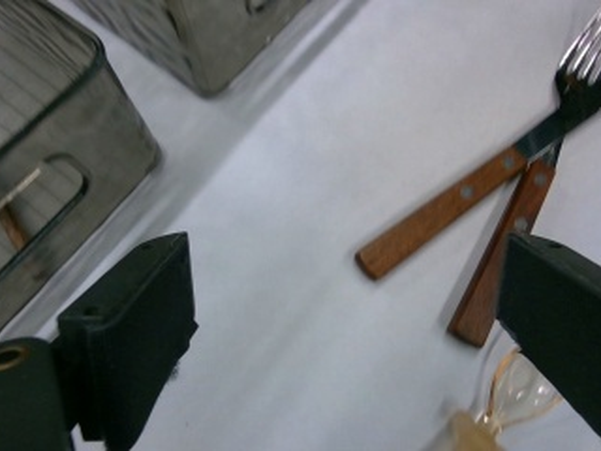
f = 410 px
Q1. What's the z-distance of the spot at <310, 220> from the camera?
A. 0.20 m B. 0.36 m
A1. A. 0.20 m

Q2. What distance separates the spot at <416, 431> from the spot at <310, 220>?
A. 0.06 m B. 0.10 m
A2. B. 0.10 m

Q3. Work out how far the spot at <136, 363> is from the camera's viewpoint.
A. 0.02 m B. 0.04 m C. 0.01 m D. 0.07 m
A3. D. 0.07 m

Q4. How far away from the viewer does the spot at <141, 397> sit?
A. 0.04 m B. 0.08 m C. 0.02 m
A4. B. 0.08 m

